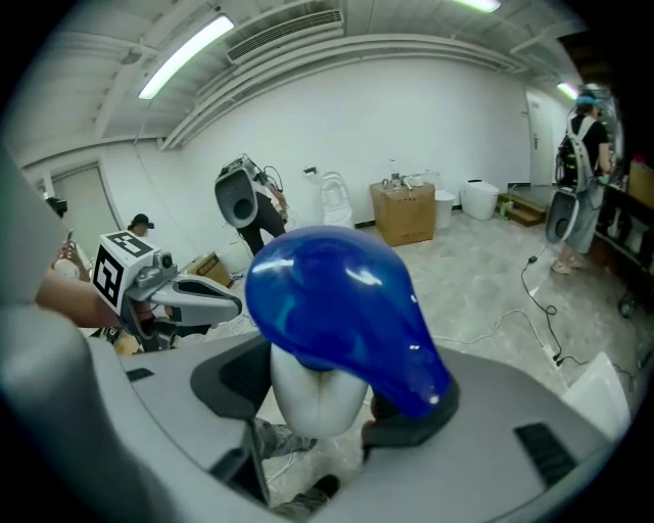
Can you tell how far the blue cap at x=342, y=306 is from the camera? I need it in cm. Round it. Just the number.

7

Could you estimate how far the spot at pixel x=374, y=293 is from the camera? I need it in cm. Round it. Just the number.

7

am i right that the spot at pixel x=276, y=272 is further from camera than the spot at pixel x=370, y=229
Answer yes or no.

no

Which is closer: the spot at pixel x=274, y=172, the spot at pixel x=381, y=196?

spot at pixel x=381, y=196

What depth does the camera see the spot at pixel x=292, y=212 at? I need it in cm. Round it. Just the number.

233

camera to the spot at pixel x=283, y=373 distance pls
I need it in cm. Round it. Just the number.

8

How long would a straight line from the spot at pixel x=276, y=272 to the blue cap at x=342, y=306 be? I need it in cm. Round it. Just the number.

4

